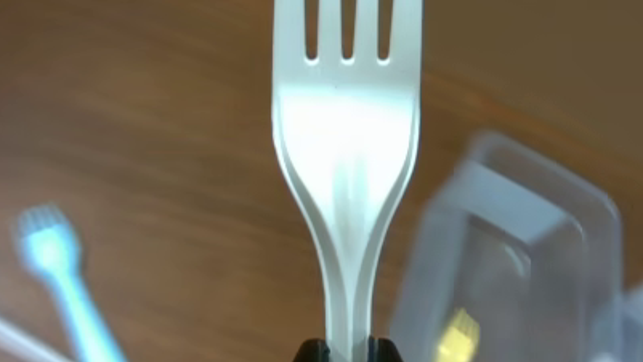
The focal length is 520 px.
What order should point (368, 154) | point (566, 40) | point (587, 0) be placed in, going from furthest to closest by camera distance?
point (566, 40), point (587, 0), point (368, 154)

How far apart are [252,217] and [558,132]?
375 millimetres

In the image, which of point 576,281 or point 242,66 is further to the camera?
point 242,66

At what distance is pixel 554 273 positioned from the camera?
1.464 feet

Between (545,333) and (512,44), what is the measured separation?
278mm

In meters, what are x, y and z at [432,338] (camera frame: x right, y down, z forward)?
(0.085, 0.121, 0.395)

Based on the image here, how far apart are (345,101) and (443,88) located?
0.480 m

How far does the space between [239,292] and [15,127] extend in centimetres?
19.9

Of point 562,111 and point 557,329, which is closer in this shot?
point 557,329

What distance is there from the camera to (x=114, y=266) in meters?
0.353

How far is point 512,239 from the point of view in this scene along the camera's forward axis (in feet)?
1.514

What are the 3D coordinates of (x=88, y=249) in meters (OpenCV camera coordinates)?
(-0.154, 0.045, 0.354)

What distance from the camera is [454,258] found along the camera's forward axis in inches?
17.32

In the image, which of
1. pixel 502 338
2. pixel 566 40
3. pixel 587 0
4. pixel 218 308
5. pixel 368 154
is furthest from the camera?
pixel 566 40

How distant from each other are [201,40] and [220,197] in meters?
0.161

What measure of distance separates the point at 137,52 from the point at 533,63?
0.378m

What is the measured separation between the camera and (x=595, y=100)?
534mm

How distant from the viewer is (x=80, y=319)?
32.8cm

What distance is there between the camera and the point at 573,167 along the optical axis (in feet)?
1.813

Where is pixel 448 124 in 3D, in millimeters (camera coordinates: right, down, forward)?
(129, -58, 524)

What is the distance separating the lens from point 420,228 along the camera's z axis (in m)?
0.446

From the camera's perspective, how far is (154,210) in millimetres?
381

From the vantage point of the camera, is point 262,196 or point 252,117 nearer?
point 262,196
